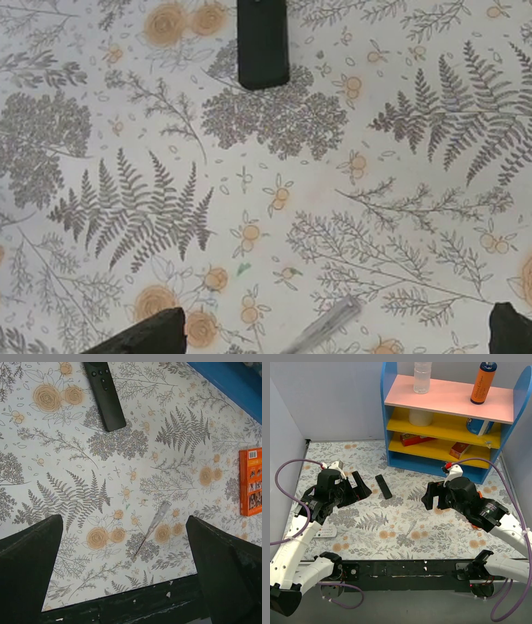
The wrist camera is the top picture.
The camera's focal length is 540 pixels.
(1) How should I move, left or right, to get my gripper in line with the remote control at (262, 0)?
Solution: left
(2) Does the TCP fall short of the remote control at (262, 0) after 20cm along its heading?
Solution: Yes
